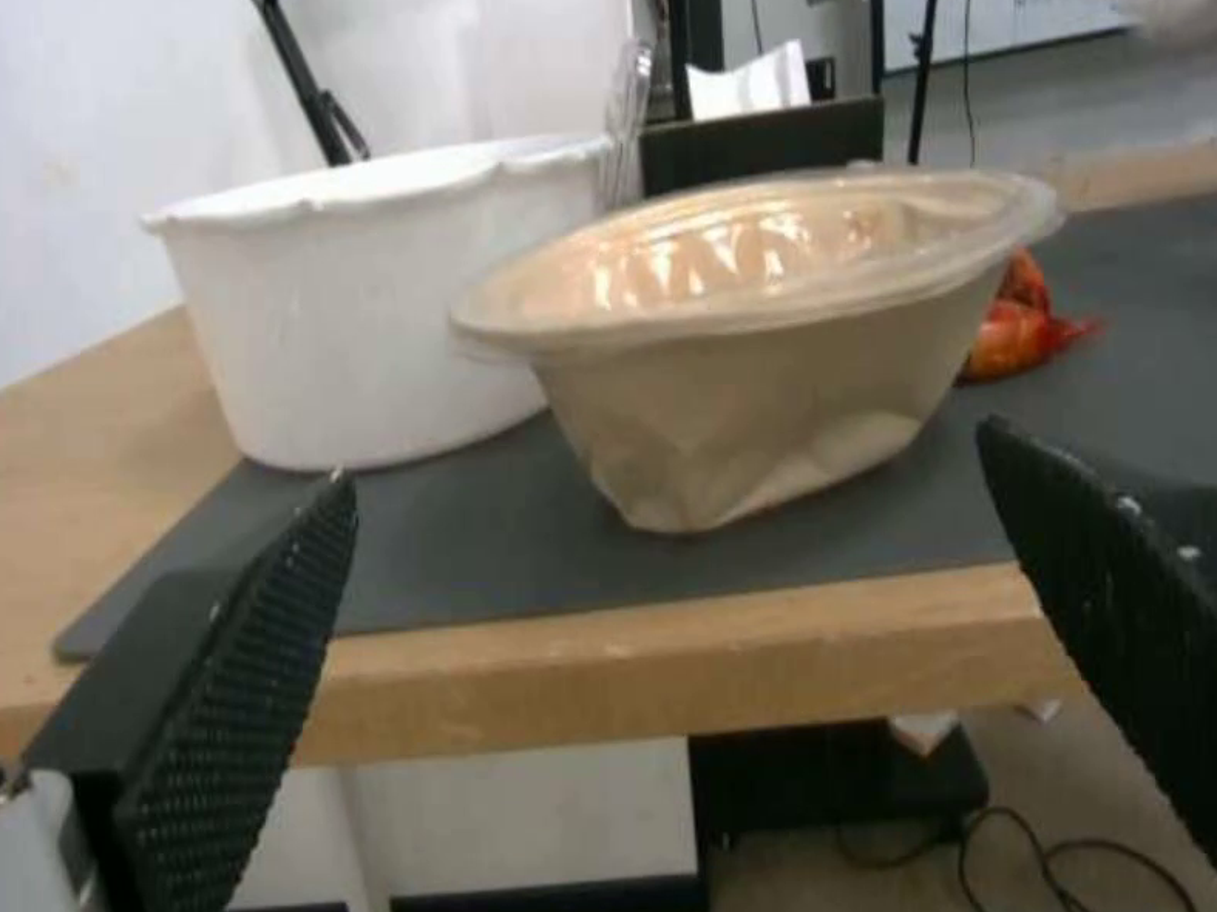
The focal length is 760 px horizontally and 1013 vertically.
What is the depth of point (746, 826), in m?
1.119
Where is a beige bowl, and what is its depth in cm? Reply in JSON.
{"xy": [740, 318], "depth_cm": 18.4}
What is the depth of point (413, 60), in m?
0.789
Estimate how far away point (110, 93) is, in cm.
81.1
